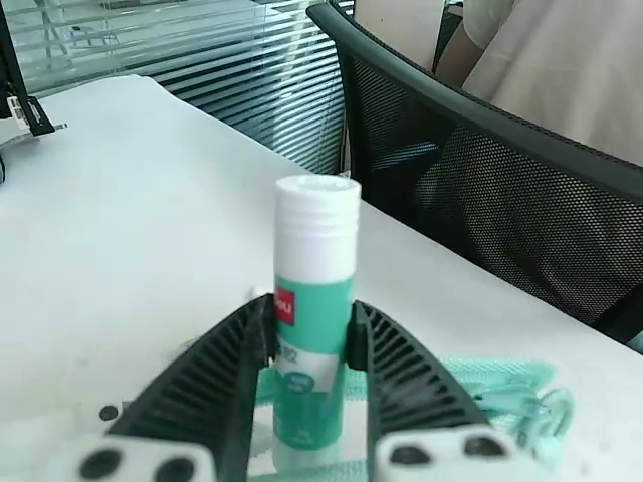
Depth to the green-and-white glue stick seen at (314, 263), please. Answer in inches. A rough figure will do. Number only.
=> 5
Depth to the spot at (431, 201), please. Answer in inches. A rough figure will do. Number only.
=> 21
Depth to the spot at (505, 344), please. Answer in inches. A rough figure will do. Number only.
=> 16
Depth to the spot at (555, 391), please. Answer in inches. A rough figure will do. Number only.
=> 15
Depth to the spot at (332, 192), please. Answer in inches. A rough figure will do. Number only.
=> 5
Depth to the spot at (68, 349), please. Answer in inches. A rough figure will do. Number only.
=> 14
